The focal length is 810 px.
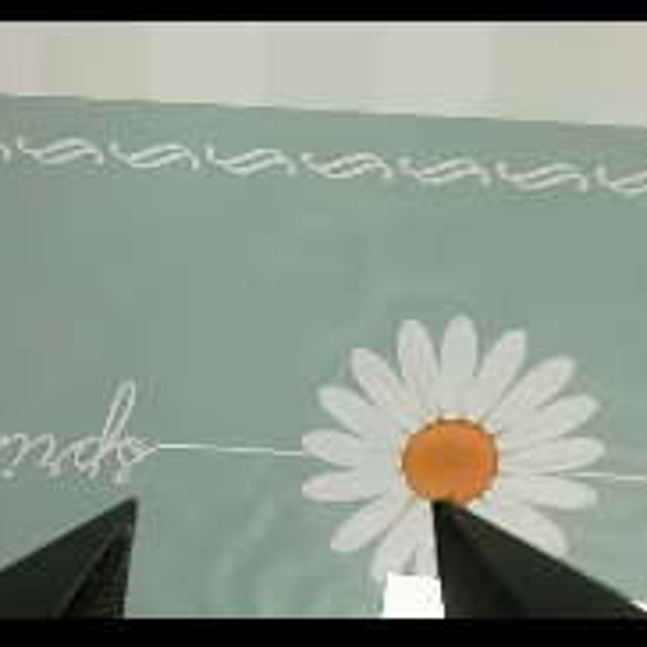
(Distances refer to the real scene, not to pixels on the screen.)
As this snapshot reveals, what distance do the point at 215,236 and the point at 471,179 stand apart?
0.324 feet

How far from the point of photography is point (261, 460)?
1.113ft

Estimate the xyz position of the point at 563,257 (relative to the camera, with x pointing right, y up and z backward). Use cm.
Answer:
(9.1, 2.5, -31.9)

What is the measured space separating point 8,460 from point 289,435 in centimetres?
12.1

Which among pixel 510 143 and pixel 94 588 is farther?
pixel 510 143

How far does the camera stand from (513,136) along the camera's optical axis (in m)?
0.307

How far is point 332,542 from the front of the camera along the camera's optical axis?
348mm

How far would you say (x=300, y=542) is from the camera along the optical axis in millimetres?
348

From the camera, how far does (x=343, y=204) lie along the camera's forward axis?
0.313 metres

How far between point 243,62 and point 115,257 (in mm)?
88

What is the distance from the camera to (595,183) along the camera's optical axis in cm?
31.2

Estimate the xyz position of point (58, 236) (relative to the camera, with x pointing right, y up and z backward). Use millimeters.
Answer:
(-103, 34, -315)

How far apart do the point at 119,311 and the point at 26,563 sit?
0.184m

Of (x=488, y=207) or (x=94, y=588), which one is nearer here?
(x=94, y=588)

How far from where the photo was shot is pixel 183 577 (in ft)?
1.159

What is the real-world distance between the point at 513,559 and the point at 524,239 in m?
0.183

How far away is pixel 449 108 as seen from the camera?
30.4 cm

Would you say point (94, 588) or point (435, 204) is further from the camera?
point (435, 204)

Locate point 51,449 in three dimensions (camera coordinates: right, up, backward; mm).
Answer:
(-115, -53, -338)

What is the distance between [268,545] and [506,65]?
21.4 centimetres

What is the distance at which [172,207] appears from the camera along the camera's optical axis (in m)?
0.312
